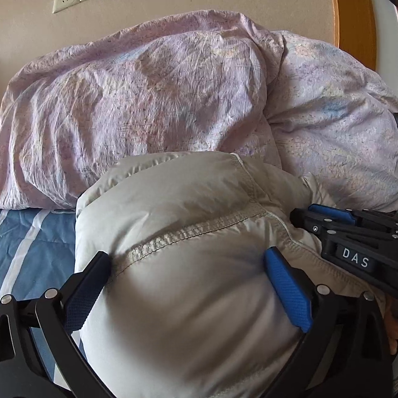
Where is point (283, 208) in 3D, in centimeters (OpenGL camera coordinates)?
(8.1, -0.9, -16.7)

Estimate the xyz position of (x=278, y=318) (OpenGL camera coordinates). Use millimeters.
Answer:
(46, -68, -84)

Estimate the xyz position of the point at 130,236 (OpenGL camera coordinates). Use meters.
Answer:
(-0.041, -0.023, -0.106)

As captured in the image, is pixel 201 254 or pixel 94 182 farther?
pixel 94 182

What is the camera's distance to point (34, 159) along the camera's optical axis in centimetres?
20.6

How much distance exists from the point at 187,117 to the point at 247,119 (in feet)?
0.260

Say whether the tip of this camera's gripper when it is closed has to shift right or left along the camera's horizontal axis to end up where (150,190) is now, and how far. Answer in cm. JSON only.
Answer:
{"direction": "left", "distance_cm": 2.5}

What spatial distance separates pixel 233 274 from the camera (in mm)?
101

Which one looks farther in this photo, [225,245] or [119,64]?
[119,64]

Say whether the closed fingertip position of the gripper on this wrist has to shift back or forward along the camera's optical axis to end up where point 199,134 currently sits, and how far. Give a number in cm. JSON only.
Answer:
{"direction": "forward", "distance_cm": 10.2}

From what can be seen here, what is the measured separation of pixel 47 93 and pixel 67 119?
96 millimetres

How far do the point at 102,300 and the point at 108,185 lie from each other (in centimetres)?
8.8

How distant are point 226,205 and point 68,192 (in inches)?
9.17

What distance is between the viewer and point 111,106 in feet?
0.690

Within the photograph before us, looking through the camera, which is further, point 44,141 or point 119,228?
point 44,141

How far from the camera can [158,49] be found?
0.210m

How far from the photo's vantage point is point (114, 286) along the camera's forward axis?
9.4cm

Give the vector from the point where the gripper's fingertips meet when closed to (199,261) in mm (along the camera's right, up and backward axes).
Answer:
(8, 1, 31)

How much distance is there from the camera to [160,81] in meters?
0.211

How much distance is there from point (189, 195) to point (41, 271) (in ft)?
0.772

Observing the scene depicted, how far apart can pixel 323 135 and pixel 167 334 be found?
359 millimetres

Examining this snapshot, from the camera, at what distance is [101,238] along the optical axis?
0.112m

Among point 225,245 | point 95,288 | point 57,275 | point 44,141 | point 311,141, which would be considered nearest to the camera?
point 95,288

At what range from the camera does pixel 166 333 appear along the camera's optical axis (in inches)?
2.98

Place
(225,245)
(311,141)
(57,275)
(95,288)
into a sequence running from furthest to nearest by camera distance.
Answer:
(311,141) → (57,275) → (225,245) → (95,288)

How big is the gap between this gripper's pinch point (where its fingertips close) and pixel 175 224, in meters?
0.030

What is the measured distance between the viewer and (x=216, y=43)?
203mm
